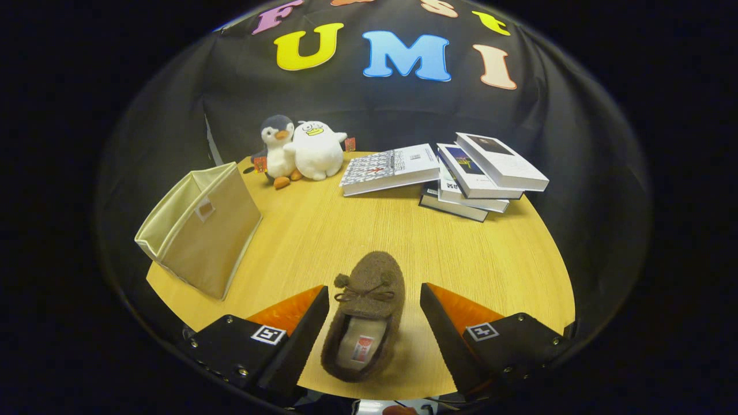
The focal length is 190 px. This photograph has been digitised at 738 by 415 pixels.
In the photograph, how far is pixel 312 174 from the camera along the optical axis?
51.8 cm

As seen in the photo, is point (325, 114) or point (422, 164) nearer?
point (422, 164)

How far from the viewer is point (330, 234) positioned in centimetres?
38.4

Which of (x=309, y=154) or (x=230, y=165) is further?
(x=309, y=154)

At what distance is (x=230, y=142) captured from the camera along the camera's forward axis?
743mm

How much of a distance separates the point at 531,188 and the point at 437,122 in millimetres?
520

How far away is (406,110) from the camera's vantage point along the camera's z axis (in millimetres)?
645

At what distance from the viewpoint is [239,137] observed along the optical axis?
730 millimetres

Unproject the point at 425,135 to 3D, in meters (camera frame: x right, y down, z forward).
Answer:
(0.216, -0.382, 0.713)

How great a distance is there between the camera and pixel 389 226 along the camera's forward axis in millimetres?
391

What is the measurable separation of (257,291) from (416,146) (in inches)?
22.58

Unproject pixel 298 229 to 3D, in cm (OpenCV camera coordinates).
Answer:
(-16.8, 3.7, 39.8)

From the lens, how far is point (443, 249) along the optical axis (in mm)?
340

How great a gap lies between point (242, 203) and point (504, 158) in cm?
61.1

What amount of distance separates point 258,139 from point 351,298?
947mm

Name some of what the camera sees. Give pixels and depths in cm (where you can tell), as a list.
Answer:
- brown fuzzy slipper [366, 314]: 19.3 cm
- round wooden table [346, 230]: 38.9 cm
- beige fabric storage box [199, 227]

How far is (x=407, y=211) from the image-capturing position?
0.42 metres

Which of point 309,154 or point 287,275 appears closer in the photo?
point 287,275
